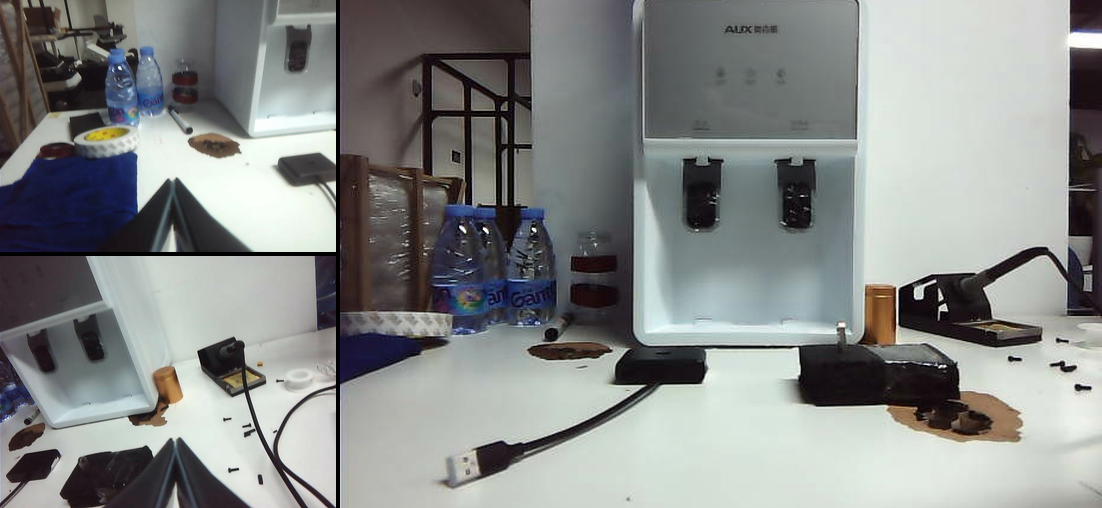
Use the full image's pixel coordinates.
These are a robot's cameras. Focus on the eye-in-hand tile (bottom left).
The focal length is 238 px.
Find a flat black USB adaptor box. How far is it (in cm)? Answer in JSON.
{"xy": [32, 464], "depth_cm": 39.4}
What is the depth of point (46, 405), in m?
0.501
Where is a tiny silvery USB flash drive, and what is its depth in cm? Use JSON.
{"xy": [82, 460], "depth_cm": 34.5}
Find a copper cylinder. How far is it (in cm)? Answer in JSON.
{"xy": [168, 385], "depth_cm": 46.1}
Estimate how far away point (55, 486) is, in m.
0.361
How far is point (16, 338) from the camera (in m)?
0.442
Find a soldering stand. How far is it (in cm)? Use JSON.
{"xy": [231, 367], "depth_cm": 49.4}
